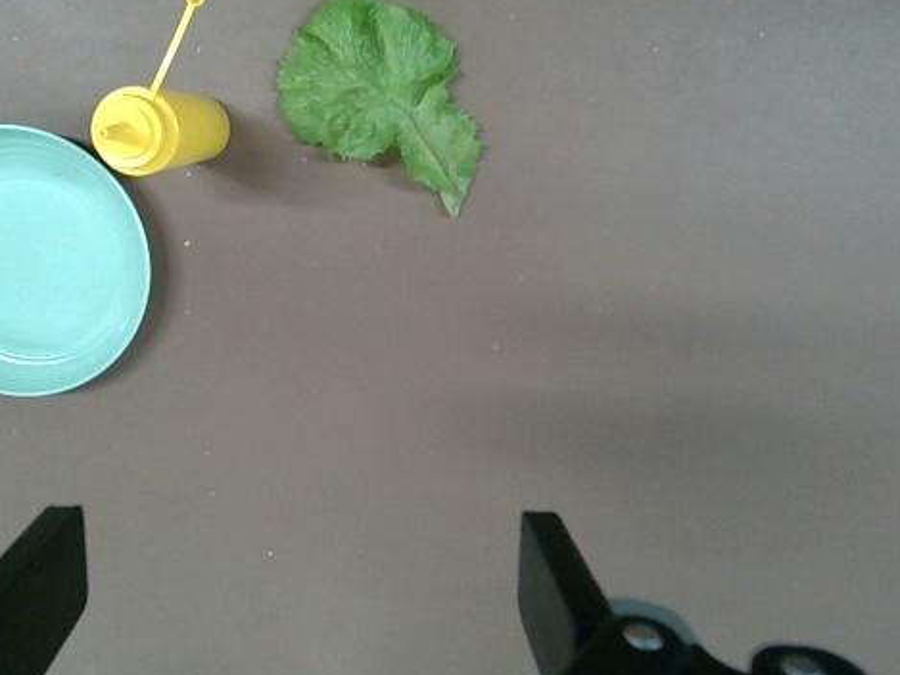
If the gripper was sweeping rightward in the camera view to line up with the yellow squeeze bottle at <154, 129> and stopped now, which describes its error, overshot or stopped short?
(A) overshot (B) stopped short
A
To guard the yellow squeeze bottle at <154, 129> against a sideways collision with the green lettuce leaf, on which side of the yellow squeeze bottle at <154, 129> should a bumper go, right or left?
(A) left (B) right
B
